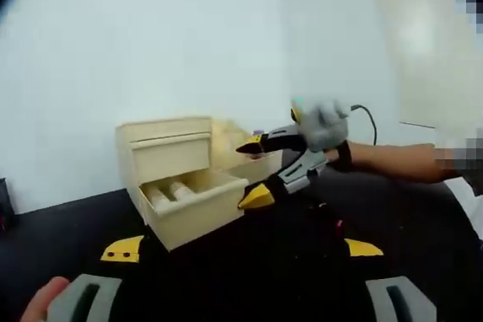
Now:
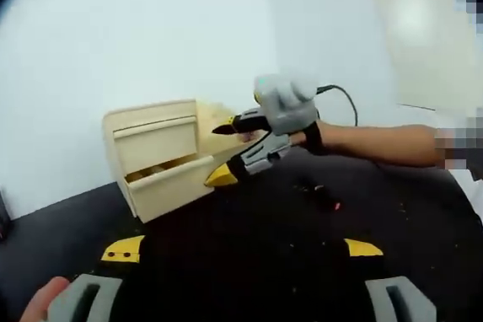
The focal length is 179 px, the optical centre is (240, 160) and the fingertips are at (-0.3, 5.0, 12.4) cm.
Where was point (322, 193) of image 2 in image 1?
[326, 210]
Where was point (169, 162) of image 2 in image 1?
[183, 175]
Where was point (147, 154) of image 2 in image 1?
[163, 166]
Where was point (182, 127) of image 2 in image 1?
[197, 142]
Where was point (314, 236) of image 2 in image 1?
[318, 248]
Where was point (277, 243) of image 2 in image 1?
[283, 253]
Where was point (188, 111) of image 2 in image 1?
[203, 127]
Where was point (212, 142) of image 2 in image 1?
[224, 158]
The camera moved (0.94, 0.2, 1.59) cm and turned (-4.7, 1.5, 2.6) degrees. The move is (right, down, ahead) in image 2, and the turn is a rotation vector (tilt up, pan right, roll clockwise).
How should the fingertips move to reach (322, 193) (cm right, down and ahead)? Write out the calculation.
In image 1: (326, 210)
Lens distortion: too large to triangulate
Estimated depth ≈ 23.2 cm
Right of the camera ≈ 11.5 cm
Down from the camera ≈ 4.7 cm
Offset = (right, down, depth) − fingertips = (11.5, 4.7, 23.2) − (-0.3, 5.0, 12.4) = (11.8, -0.3, 10.8) cm
Is that point where the fingertips would close? no
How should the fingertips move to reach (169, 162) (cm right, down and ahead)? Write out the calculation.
In image 1: (183, 175)
Lens distortion: small
Corrected for the turn = (183, 175) rotated by (4.7, -1.5, -2.6) degrees = (178, 163)
Parallax in x = 178 − 169 = 9 px, too small to triangulate
Estimated depth ≈ 26.1 cm
Right of the camera ≈ -11.1 cm
Down from the camera ≈ 0.2 cm
Offset = (right, down, depth) − fingertips = (-11.1, 0.2, 26.1) − (-0.3, 5.0, 12.4) = (-10.8, -4.8, 13.7) cm
Is that point where the fingertips would close? no
